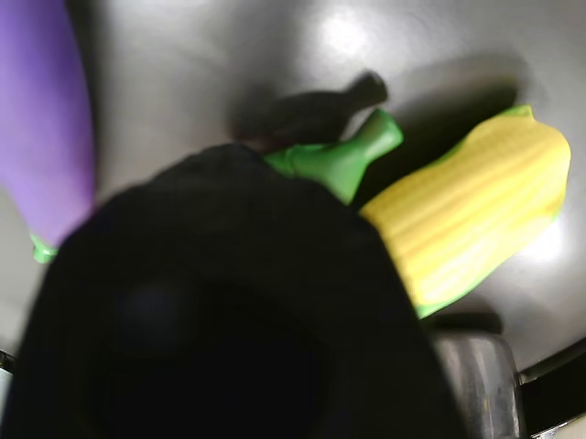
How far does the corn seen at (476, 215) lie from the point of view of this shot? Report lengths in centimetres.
10.2 centimetres.

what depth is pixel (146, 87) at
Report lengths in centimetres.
11.0 centimetres.

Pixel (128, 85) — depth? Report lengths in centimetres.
10.9 centimetres.

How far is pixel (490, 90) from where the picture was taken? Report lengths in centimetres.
11.0 centimetres.

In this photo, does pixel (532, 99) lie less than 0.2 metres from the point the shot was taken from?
Yes.

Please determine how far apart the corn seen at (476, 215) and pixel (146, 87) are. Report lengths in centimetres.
10.5 centimetres.

